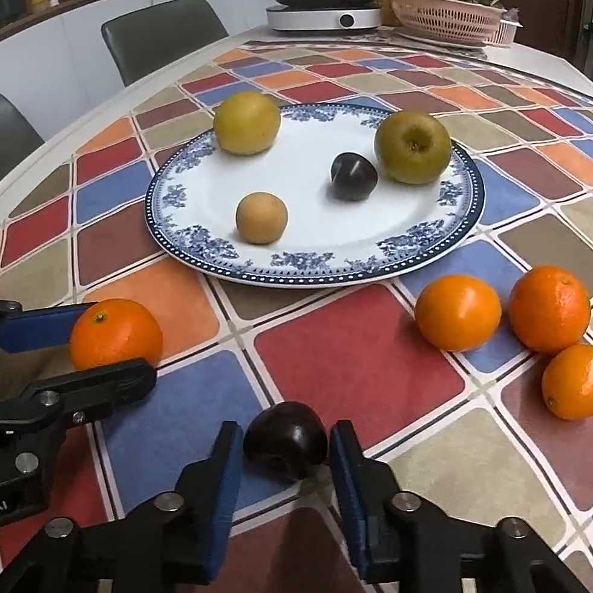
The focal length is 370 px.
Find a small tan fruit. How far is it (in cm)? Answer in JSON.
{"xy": [261, 213], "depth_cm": 17.9}
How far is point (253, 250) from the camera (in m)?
0.18
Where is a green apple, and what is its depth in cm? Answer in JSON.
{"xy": [412, 145], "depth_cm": 18.9}
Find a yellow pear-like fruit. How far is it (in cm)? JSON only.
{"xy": [248, 118], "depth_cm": 22.4}
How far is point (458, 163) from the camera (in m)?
0.21
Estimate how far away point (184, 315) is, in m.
0.17
